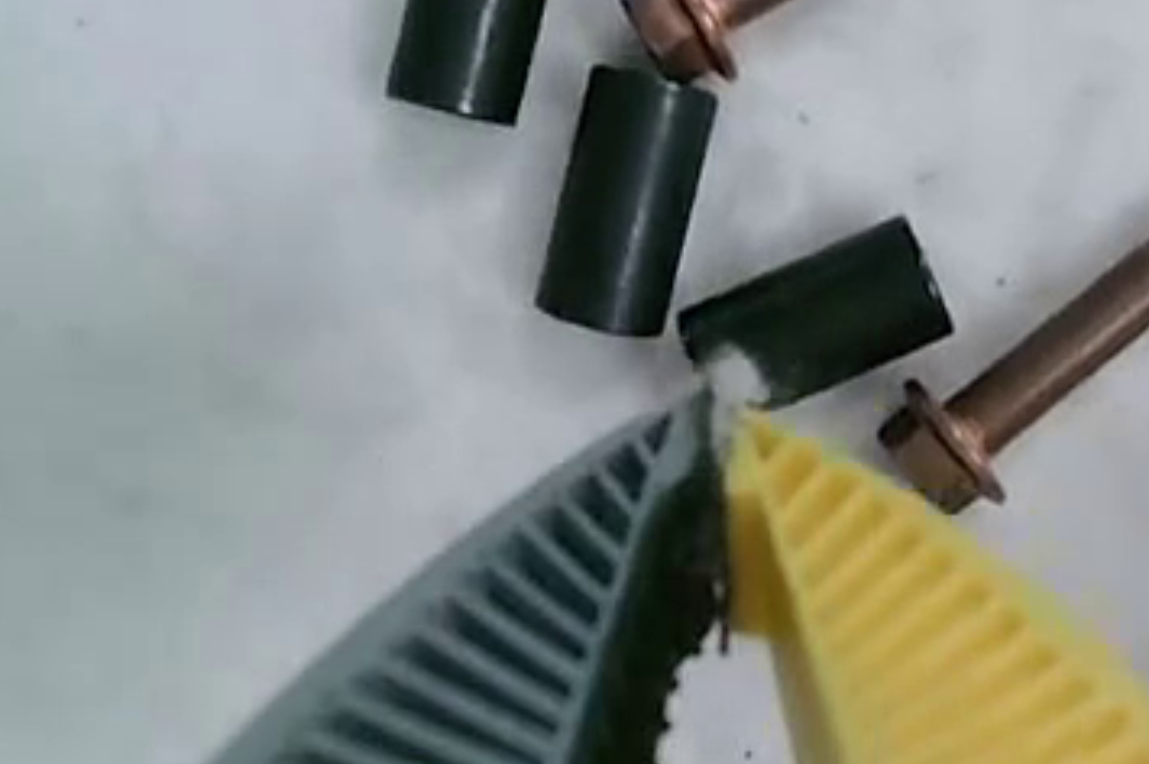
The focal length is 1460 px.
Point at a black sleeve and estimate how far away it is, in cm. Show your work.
Pixel: (817, 312)
Opposite edges: (740, 355), (930, 272)
Span in pixels = sqrt((930 - 740)^2 + (355 - 272)^2) = 207 px
Real span ≈ 2.5 cm
Depth = focal length * real span / span in pixels = 1460 * 2.5 / 207 = 17.6 cm
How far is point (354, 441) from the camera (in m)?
0.193
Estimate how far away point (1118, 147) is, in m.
0.190
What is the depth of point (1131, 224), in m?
0.191
